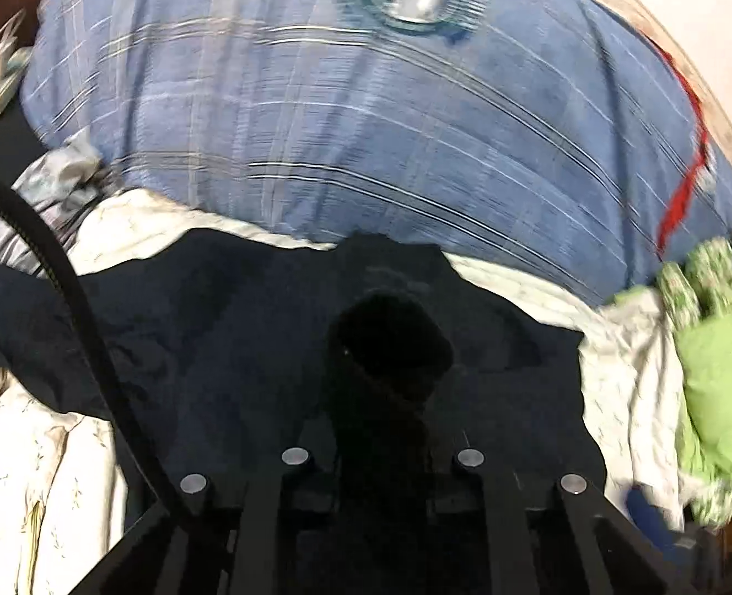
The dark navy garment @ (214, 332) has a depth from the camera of 25.6 cm.
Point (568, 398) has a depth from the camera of 30.8 cm.
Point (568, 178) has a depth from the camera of 36.7 cm.
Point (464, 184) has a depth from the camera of 37.2 cm.
